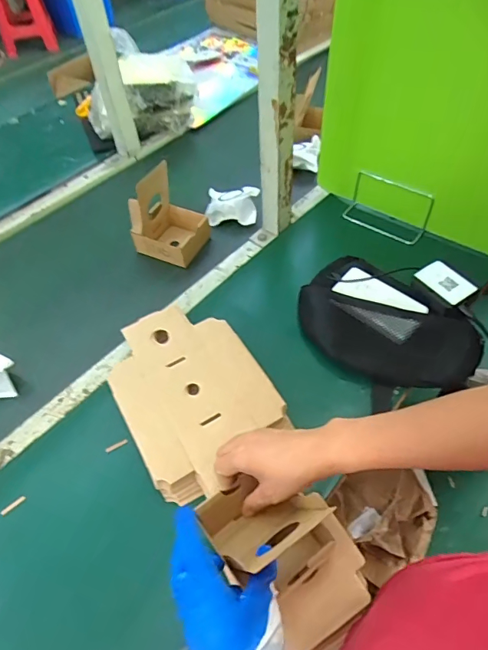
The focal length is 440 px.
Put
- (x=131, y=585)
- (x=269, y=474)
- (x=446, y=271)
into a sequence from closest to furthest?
(x=269, y=474) → (x=131, y=585) → (x=446, y=271)

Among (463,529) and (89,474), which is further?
(463,529)

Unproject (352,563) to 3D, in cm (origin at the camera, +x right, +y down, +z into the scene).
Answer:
(11.3, 24.9, 46.1)

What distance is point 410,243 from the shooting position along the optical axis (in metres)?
0.805

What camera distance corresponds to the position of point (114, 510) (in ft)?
1.827

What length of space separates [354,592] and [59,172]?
3.612ft

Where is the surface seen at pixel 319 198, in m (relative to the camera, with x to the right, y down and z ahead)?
(0.159, -0.268, 0.930)

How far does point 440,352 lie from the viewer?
62.9 cm

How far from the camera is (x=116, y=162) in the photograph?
109.3cm

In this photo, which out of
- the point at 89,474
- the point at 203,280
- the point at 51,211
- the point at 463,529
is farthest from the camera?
the point at 463,529

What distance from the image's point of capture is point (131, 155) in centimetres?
110.3

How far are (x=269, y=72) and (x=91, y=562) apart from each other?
2.329ft

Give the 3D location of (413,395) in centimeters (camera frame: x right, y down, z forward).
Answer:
(23.4, 9.8, 61.0)

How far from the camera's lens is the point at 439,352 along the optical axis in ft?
2.064

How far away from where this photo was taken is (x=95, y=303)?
1004 mm

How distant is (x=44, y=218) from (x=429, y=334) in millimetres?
805

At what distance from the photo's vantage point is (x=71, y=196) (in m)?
1.005

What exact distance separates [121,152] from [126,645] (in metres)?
1.014

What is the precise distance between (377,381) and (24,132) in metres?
1.148

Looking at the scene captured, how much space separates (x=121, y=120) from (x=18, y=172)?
11.71 inches

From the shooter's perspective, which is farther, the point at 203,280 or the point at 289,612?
the point at 203,280

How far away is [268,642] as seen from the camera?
1.116 ft
